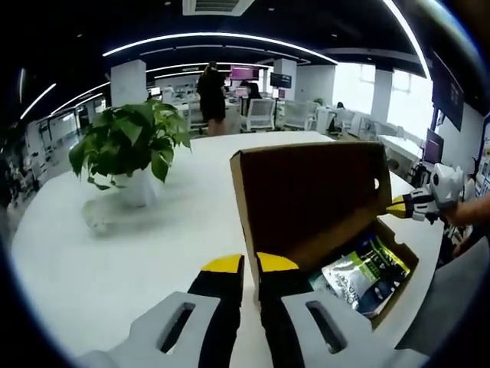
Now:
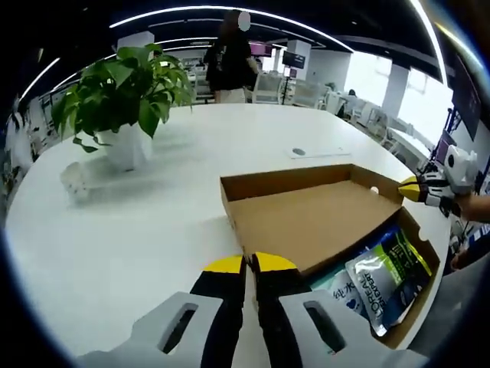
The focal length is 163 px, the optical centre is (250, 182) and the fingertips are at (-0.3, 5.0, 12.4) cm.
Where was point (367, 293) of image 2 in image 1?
[342, 290]
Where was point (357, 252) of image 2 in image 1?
[334, 259]
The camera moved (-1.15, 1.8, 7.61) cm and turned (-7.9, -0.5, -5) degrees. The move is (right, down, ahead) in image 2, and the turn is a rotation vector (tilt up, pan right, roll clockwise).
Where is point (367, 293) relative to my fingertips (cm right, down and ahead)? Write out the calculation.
In image 1: (342, 290)
Lens distortion: too large to triangulate
Estimated depth: about 11.9 cm
Right of the camera: about 13.8 cm
Down from the camera: about 13.1 cm
Offset = (right, down, depth) - fingertips = (13.8, 13.1, 11.9) - (-0.3, 5.0, 12.4) = (14.1, 8.1, -0.5) cm
Is that point where the fingertips would close? no
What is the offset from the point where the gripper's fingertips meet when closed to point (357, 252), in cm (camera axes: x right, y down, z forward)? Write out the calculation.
In image 1: (334, 259)
Lens distortion: too large to triangulate
Estimated depth: about 17.2 cm
Right of the camera: about 14.7 cm
Down from the camera: about 9.6 cm
Offset = (right, down, depth) - fingertips = (14.7, 9.6, 17.2) - (-0.3, 5.0, 12.4) = (15.0, 4.6, 4.8) cm
Is that point where the fingertips would close? no
